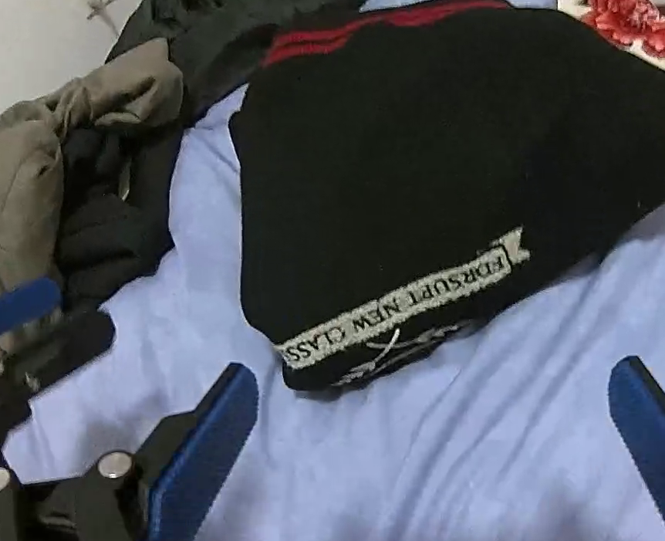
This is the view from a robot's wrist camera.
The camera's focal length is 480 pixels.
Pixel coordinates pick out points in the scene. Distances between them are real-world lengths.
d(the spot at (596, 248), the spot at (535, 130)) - 3.0 inches
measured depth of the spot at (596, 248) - 9.1 inches
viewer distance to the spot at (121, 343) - 15.3 inches
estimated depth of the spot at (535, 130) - 8.3 inches
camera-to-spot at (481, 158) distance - 8.6 inches
